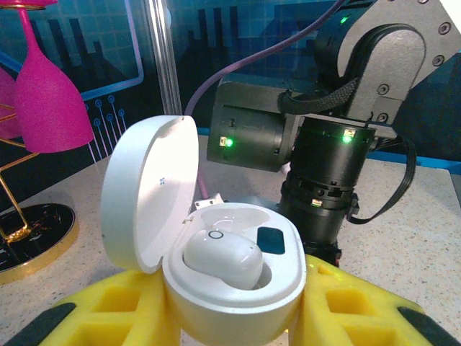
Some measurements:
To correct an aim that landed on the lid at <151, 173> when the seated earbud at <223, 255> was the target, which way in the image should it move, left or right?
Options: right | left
right
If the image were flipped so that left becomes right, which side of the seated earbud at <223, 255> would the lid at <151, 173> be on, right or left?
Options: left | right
right
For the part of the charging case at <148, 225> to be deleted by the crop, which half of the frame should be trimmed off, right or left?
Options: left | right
left
